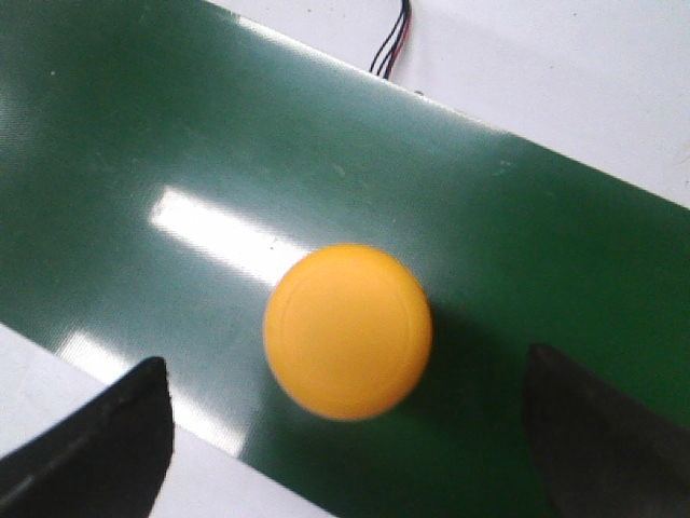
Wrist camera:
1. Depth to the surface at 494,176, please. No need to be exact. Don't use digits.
Twenty centimetres
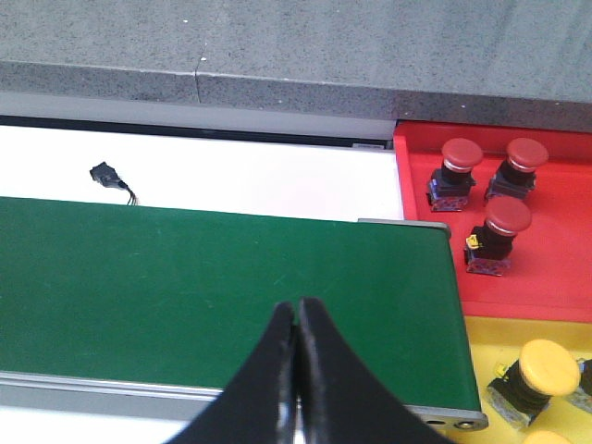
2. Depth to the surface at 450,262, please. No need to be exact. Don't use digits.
Thirty-seven centimetres
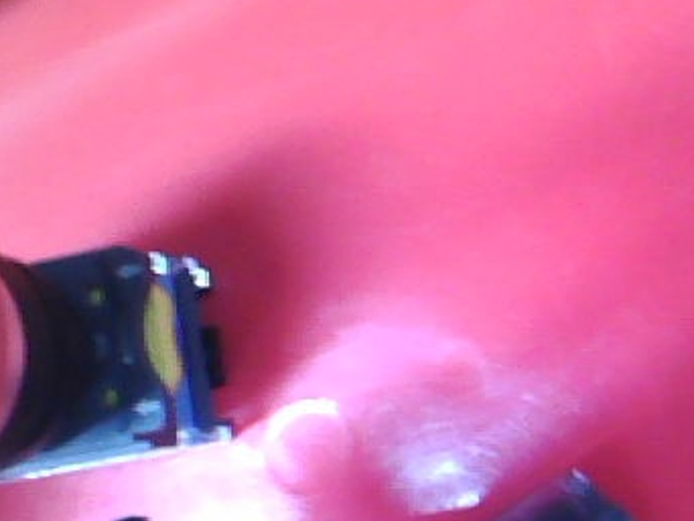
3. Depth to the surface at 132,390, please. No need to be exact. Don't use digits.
Thirteen centimetres
